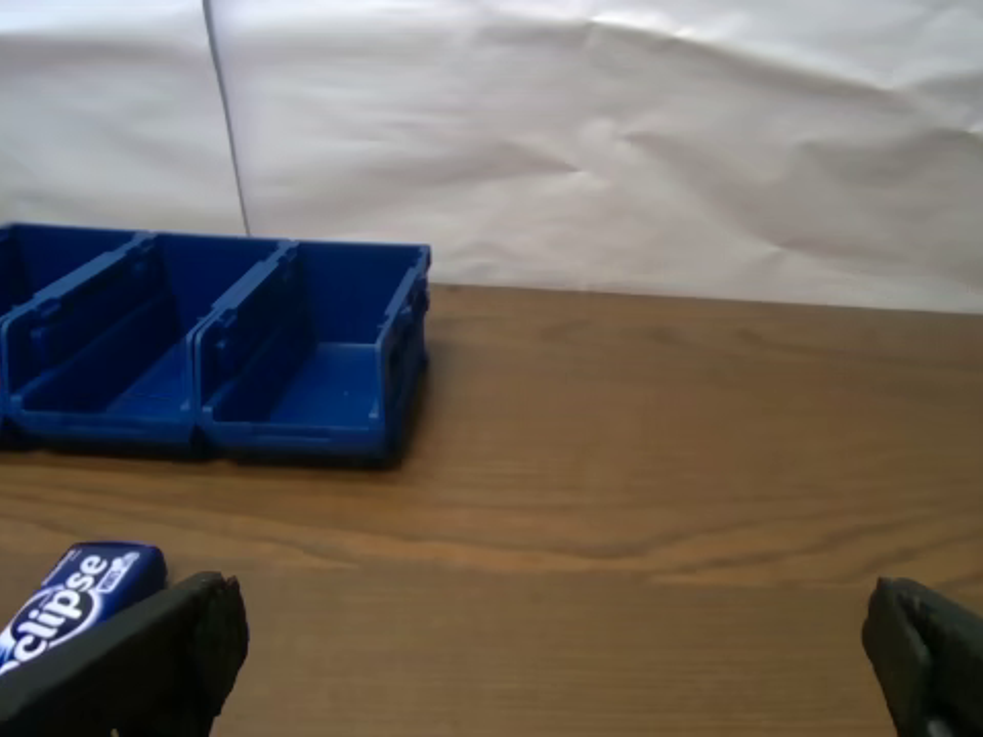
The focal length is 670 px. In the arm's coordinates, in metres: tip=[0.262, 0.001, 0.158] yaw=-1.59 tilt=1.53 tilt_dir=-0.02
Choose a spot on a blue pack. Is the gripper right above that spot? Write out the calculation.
Blue pack: at (54, 613)
Where the gripper would land: below the picture
Offset right in the picture ≈ -0.190 m
Offset up in the picture ≈ 0.100 m
Picture right, in the arm's axes = (cos(yaw), sin(yaw)) = (cos(-1.59), sin(-1.59)) = (-0.019, -1.000)
Picture up, in the arm's axes = (-sin(yaw), cos(yaw)) = (1.000, -0.019)
Move = offset right · picture right + offset up · picture up = -0.190 · (-0.019, -1.000) + 0.100 · (1.000, -0.019) = (0.104, 0.188) m
New position = tip + move = (0.262, 0.001) + (0.104, 0.188) = (0.366, 0.189) m
Length of the move = √(0.104² + 0.188²) = 0.215 m
Lined up (within 0.02 m)? 0.215 ≥ 0.02, so no
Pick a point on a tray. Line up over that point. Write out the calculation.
Tray: at (310, 439)
Where the gripper would land: below the picture
Offset right in the picture ≈ -0.131 m
Offset up in the picture ≈ 0.217 m
Picture right, in the arm's axes = (cos(yaw), sin(yaw)) = (cos(-1.59), sin(-1.59)) = (-0.019, -1.000)
Picture up, in the arm's axes = (-sin(yaw), cos(yaw)) = (1.000, -0.019)
Move = offset right · picture right + offset up · picture up = -0.131 · (-0.019, -1.000) + 0.217 · (1.000, -0.019) = (0.219, 0.127) m
New position = tip + move = (0.262, 0.001) + (0.219, 0.127) = (0.481, 0.128) m
Length of the move = √(0.219² + 0.127²) = 0.253 m
Lined up already (within 0.02 m)? 0.253 ≥ 0.02, so no
